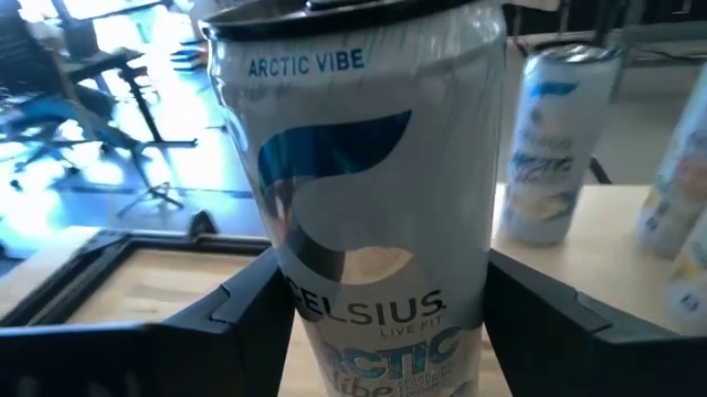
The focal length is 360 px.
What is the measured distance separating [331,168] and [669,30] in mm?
3529

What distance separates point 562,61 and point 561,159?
0.069 m

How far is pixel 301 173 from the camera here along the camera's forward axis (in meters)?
0.065

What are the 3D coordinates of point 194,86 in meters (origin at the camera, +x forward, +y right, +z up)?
(4.359, -2.014, 1.362)

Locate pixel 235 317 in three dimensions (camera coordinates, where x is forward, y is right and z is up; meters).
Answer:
(0.063, -0.022, -0.021)

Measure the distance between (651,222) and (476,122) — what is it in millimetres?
305

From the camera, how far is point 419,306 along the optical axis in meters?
0.078

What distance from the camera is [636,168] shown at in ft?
6.938

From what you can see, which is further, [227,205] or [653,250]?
[227,205]

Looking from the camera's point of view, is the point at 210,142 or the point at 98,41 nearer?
the point at 98,41

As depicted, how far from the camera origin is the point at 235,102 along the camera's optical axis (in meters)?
0.064

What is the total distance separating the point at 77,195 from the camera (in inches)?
99.62

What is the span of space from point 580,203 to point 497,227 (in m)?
0.091

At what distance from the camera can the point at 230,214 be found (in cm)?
218.7

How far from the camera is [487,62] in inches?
2.39

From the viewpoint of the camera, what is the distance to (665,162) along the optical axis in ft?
0.860

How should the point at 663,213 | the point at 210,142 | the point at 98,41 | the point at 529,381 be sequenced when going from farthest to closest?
1. the point at 210,142
2. the point at 98,41
3. the point at 663,213
4. the point at 529,381

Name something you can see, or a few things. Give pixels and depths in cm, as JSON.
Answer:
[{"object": "tall silver can", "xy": [370, 188], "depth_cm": 6.4}]
